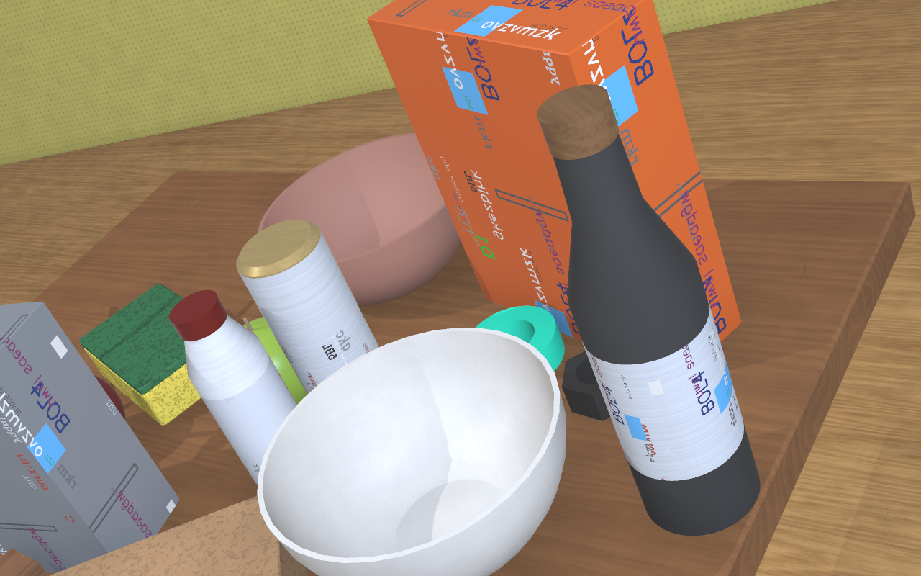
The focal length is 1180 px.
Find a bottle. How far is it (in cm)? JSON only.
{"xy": [647, 329], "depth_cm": 50.8}
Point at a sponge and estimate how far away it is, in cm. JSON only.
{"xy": [144, 355], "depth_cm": 83.1}
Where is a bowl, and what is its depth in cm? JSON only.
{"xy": [374, 214], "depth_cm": 91.2}
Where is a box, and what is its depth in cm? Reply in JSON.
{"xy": [499, 146], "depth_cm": 66.1}
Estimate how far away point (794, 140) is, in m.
2.480
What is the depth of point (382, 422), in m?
0.681
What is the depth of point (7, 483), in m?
0.677
